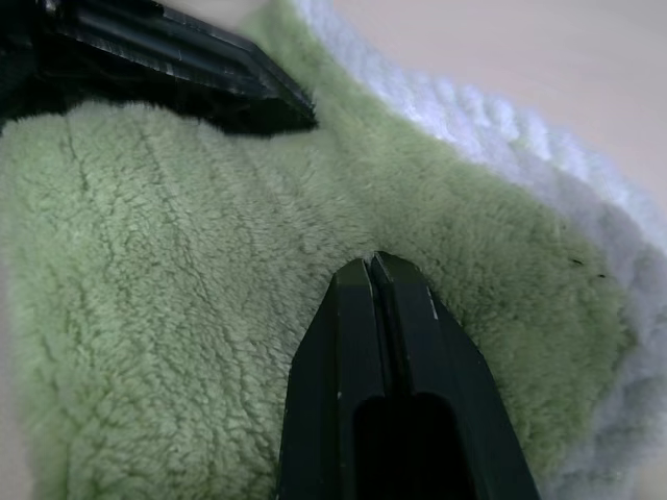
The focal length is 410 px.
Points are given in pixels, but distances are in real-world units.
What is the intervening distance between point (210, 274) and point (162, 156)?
3.2 centimetres

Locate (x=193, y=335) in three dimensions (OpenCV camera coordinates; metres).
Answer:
(-0.025, 0.016, 0.075)

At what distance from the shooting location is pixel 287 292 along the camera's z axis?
3.46 inches

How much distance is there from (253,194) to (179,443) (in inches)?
2.28

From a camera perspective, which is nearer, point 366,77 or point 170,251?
point 170,251

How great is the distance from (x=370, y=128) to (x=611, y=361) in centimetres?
7.7

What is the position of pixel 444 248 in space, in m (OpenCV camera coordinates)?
(0.026, 0.000, 0.091)

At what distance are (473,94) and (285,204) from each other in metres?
0.061

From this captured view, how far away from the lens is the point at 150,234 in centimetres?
8.4

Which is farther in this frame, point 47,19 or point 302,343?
point 47,19

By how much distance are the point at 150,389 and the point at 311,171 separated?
6.5 cm

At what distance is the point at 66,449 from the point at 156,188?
52mm

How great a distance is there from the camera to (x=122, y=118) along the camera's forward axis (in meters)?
0.098

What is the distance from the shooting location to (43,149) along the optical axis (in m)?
0.089

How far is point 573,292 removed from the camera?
0.078 m

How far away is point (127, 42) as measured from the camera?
101 millimetres

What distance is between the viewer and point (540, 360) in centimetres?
7.4

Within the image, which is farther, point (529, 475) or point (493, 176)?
point (493, 176)

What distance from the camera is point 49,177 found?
0.085 metres

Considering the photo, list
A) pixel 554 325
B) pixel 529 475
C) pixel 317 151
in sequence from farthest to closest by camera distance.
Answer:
pixel 317 151 → pixel 554 325 → pixel 529 475

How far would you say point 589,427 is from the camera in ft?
0.227

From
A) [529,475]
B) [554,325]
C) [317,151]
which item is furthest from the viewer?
[317,151]

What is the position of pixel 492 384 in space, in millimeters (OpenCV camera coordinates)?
(25, 21, 63)
